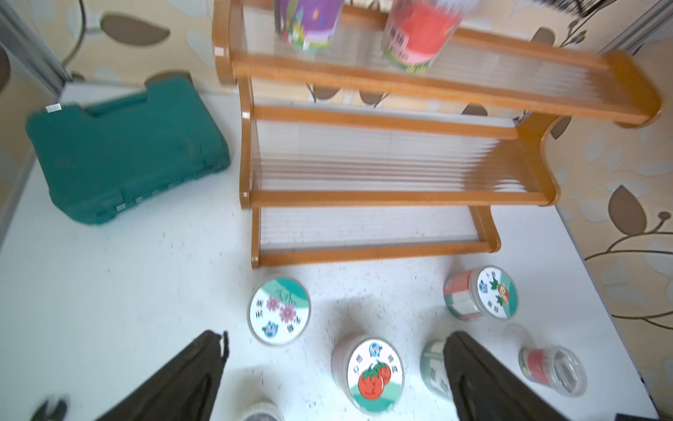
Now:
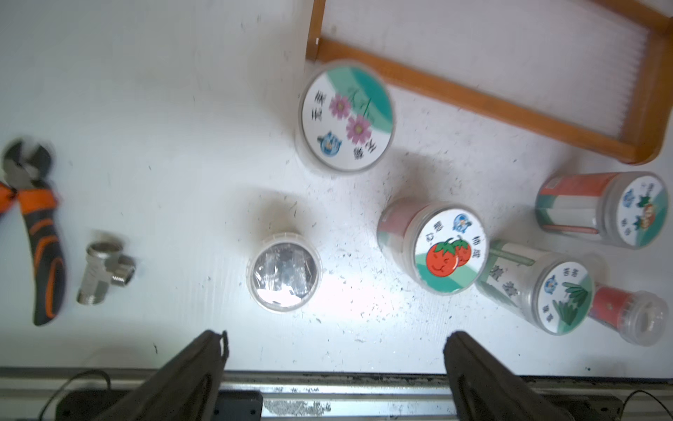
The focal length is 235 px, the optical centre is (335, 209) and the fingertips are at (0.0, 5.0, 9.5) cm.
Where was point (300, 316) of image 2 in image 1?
out of view
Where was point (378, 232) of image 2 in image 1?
[332, 372]
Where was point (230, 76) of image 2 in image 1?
[204, 295]
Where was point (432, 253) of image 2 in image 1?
[362, 381]
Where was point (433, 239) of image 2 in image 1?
[359, 370]
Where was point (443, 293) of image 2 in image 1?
[380, 412]
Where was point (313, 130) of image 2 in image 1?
[258, 325]
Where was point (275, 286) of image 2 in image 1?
out of view
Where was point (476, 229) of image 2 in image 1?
[387, 350]
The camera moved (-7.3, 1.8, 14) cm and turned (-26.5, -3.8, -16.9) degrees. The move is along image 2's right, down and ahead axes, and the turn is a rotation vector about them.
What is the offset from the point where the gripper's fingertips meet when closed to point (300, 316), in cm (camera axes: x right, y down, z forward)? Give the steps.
Match in image 1: out of view, so can't triangulate
Depth ≈ 28.7 cm
Right of the camera ≈ -4.3 cm
Down from the camera ≈ 12.1 cm
From the fingertips = (right, down, depth) - fingertips = (-4.3, 12.1, 28.7) - (0.0, 5.0, 9.5) = (-4.3, 7.1, 19.2) cm
Would closing now pinch that exact spot? no
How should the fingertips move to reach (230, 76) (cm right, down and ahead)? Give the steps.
Match in image 1: (204, 295)
Lens distortion: small, but non-square pixels can throw off triangulation
Depth ≈ 24.5 cm
Right of the camera ≈ -11.0 cm
Down from the camera ≈ -13.1 cm
From the fingertips = (right, down, depth) - fingertips = (-11.0, -13.1, 24.5) - (0.0, 5.0, 9.5) = (-11.0, -18.1, 15.0) cm
Would closing now pinch that exact spot? no
